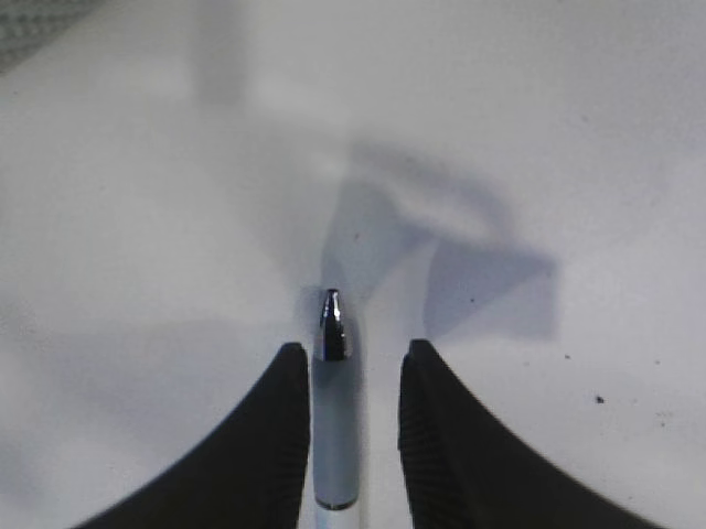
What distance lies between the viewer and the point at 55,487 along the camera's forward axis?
156 mm

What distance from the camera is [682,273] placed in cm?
12.6

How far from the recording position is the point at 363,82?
0.122 metres

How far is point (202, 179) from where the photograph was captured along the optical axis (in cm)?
13.0

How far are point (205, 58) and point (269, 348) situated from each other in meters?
0.072

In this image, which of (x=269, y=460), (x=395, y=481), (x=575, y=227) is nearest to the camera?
(x=269, y=460)

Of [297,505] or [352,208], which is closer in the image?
[297,505]

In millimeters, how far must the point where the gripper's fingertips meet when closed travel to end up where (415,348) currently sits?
15

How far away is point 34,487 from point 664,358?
0.174 m

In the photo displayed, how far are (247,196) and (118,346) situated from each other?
54mm

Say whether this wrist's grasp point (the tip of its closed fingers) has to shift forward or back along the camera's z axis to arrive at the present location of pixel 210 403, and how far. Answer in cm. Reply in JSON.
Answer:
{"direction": "forward", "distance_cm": 2.4}

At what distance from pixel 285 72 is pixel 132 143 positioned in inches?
1.60

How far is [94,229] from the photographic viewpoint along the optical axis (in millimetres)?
136

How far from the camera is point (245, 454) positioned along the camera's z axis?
0.249ft

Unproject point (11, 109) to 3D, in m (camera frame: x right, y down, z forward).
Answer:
(-0.082, -0.032, 0.130)

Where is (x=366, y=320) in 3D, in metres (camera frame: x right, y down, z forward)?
(0.003, 0.019, 0.136)

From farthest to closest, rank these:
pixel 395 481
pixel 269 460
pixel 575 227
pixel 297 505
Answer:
1. pixel 395 481
2. pixel 575 227
3. pixel 297 505
4. pixel 269 460

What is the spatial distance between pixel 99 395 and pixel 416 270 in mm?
92

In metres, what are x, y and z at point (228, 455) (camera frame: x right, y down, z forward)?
(-0.017, 0.029, 0.076)

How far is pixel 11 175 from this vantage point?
134 mm

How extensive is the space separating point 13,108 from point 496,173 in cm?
11.5

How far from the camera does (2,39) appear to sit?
0.094 meters

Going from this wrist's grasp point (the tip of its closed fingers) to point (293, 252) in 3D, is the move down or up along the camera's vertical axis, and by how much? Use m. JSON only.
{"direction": "up", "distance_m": 0.023}

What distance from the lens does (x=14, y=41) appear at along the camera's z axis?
0.100 metres

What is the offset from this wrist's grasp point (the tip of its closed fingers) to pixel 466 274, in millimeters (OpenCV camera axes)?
(28, -18, 10)

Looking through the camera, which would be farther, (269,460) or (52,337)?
(52,337)
